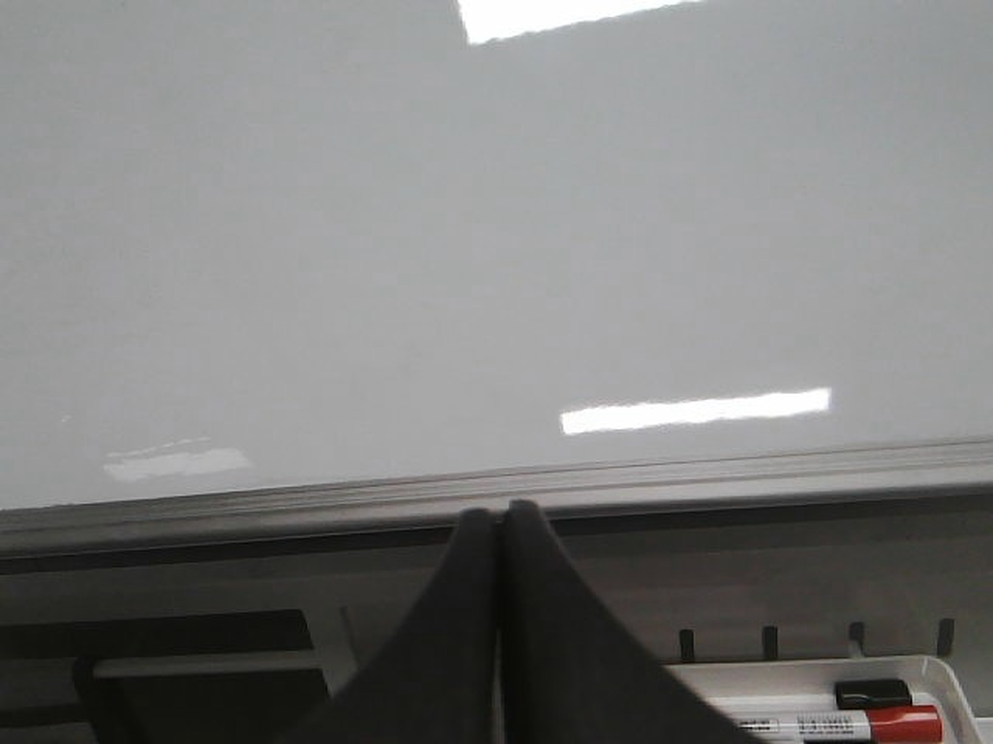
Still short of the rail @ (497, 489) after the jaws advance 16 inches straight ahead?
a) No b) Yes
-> a
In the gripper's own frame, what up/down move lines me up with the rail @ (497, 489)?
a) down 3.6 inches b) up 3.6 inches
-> a
